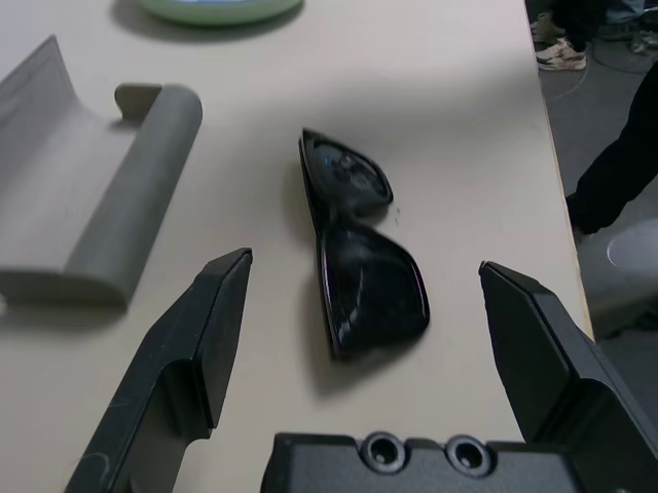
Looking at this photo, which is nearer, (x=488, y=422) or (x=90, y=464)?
(x=90, y=464)

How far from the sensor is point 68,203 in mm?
226

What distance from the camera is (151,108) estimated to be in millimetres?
246

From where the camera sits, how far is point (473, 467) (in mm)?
58

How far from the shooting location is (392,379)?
0.177 m

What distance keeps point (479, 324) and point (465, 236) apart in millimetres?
54

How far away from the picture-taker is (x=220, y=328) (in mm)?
93

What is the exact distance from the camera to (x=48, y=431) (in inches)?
6.36

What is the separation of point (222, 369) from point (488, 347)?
0.443ft

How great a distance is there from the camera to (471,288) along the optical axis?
20.6 centimetres

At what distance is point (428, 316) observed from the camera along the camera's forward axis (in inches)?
7.28

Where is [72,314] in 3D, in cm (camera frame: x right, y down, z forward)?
(-12.3, 3.1, 19.3)

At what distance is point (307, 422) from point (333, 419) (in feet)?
0.035

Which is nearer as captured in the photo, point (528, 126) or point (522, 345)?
point (522, 345)

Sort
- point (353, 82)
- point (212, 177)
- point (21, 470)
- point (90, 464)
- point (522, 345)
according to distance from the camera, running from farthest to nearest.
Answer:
point (353, 82) > point (212, 177) > point (21, 470) > point (522, 345) > point (90, 464)

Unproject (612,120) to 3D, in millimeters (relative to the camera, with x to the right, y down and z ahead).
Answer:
(1071, -490, 1515)

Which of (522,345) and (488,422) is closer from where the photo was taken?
(522,345)

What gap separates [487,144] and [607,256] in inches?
6.61

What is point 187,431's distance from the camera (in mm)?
87

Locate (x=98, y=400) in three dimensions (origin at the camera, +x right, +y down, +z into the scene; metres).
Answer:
(-0.097, 0.063, 0.170)

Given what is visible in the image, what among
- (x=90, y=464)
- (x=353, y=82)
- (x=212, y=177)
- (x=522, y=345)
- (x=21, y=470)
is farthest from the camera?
(x=353, y=82)

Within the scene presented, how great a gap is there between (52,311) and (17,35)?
0.318m

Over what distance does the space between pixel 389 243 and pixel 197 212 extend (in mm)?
115
